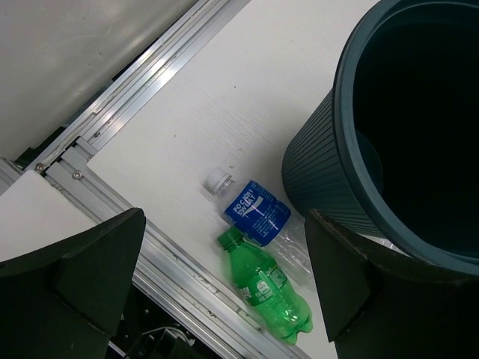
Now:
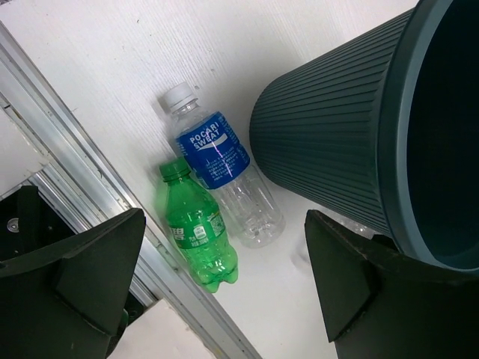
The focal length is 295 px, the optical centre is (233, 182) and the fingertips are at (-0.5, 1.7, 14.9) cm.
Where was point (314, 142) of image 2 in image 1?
[322, 182]
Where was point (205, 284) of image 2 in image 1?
[285, 338]
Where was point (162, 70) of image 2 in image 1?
[201, 163]
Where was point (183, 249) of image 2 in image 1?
[254, 306]
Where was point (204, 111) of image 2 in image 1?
[242, 183]
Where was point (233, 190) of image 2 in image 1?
[282, 241]
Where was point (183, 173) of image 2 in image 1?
[237, 239]
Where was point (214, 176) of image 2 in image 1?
[262, 233]
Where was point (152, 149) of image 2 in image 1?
[210, 227]
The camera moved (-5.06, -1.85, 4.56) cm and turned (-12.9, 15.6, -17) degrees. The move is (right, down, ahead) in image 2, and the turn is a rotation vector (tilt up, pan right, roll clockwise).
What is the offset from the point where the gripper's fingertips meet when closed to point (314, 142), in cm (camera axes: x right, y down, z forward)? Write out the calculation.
Same point in image 1: (322, 182)
Lens distortion: small
With the camera's turn undone = (322, 182) rotated by (12.9, -15.6, 17) degrees = (247, 130)
Parallax in x = 247 − 314 = -67 px
Pixels from centre = 247 − 233 = 14 px
Depth = (focal length × move right − pixels from centre × move ahead) ÷ parallax = (295 × (-5.06) − 14 × 4.56) ÷ (-67) = (-1492.7 − 63.84) ÷ (-67) = -1556.54 ÷ (-67) = 23.2 cm
Right of the camera = (x − centre x) × depth ÷ focal length = (314 − 233) × 23.2 ÷ 295 = 6.4 cm
Down from the camera = (y − centre y) × depth ÷ focal length = (142 − 182) × 23.2 ÷ 295 = -3.1 cm
Offset = (right, down, depth) − fingertips = (6.4, -3.1, 23.2) − (-0.5, 1.7, 14.9) = (6.9, -4.8, 8.3) cm
Would closing now pinch that exact spot? no
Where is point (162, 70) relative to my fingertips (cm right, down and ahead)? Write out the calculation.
Same point in image 1: (201, 163)
Lens distortion: small
With the camera's turn undone = (201, 163) rotated by (12.9, -15.6, 17) degrees = (131, 68)
Parallax in x = 131 − 162 = -31 px
Pixels from centre = 131 − 233 = -102 px
Depth = (focal length × move right − pixels from centre × move ahead) ÷ parallax = (295 × (-5.06) − (-102) × 4.56) ÷ (-31) = (-1492.7 − (-465.12)) ÷ (-31) = -1027.58 ÷ (-31) = 33.1 cm
Right of the camera = (x − centre x) × depth ÷ focal length = (162 − 233) × 33.1 ÷ 295 = -8.0 cm
Down from the camera = (y − centre y) × depth ÷ focal length = (70 − 182) × 33.1 ÷ 295 = -12.6 cm
Offset = (right, down, depth) − fingertips = (-8.0, -12.6, 33.1) − (-0.5, 1.7, 14.9) = (-7.5, -14.3, 18.2) cm
Would closing now pinch that exact spot? no
